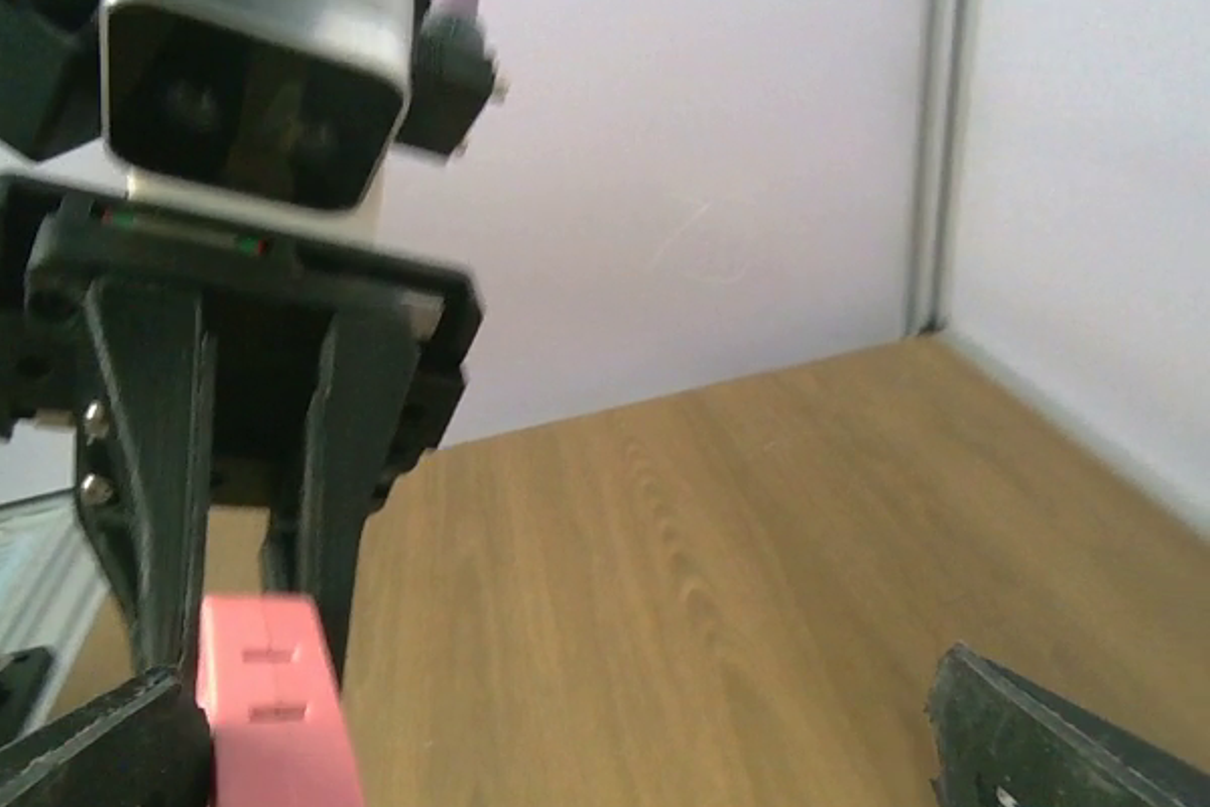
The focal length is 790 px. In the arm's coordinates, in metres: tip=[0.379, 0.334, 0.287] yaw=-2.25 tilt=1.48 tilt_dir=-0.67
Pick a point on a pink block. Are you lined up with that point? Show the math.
Pink block: pixel (283, 777)
Where the gripper would land if it went straight down: below the picture
Error right in the picture ≈ -0.036 m
Error up in the picture ≈ -0.005 m, after correcting for the viewing angle (in raw pixels, the point is above the landing spot)
Picture right, in the arm's axes = (cos(yaw), sin(yaw)) = (cos(-2.25), sin(-2.25)) = (-0.628, -0.778)
Picture up, in the arm's axes = (-sin(yaw), cos(yaw)) = (0.778, -0.628)
Move = error right × picture right + error up × picture up = -0.036 × (-0.628, -0.778) + (-0.005) × (0.778, -0.628) = (0.019, 0.031) m
New position = tip + move = (0.379, 0.334) + (0.019, 0.031) = (0.398, 0.365) m
Distance to move = √(0.019² + 0.031²) = 0.036 m
Lined up (within 0.02 m)? 0.036 ≥ 0.02, so no
